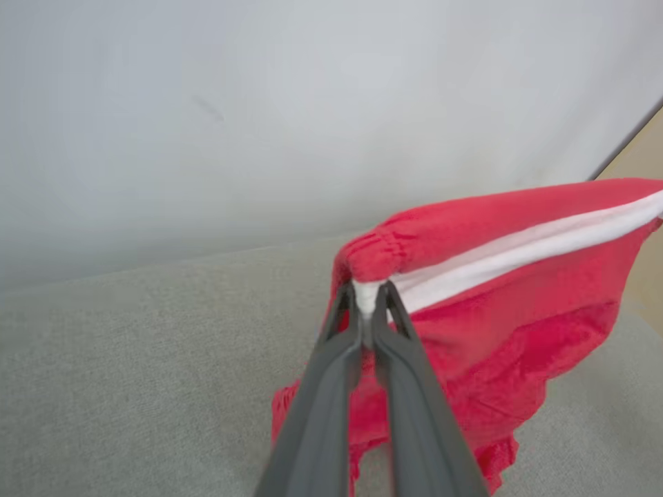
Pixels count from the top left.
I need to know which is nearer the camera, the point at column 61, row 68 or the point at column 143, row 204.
the point at column 61, row 68
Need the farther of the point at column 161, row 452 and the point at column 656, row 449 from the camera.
the point at column 656, row 449
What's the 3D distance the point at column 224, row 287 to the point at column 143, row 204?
213 mm
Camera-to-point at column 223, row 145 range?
435 mm
